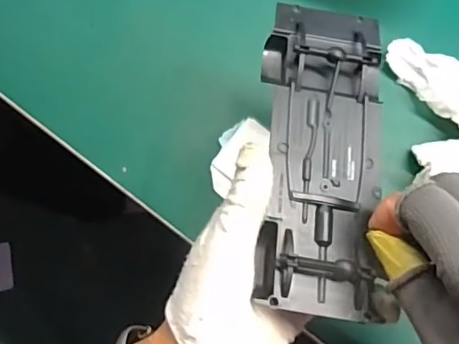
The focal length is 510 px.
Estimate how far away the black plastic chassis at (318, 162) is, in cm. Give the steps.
Endpoints: (337, 12), (326, 319)
Physical span ~ 18.4 cm
Span in pixels = sqrt((337 - 326)**2 + (319 - 12)**2) = 307 px
Distance = focal length * physical span / span in pixels = 510 * 18.4 / 307 = 30.6 cm
